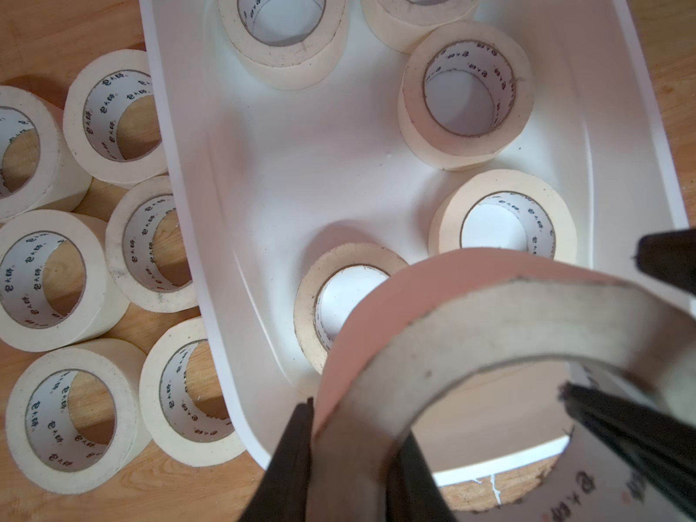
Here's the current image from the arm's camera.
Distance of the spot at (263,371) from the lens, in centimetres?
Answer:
23.7 centimetres.
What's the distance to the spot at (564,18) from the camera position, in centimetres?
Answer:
24.5 centimetres.
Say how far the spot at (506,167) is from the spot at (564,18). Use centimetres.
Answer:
11.9 centimetres.
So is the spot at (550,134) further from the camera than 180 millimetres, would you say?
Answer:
Yes.
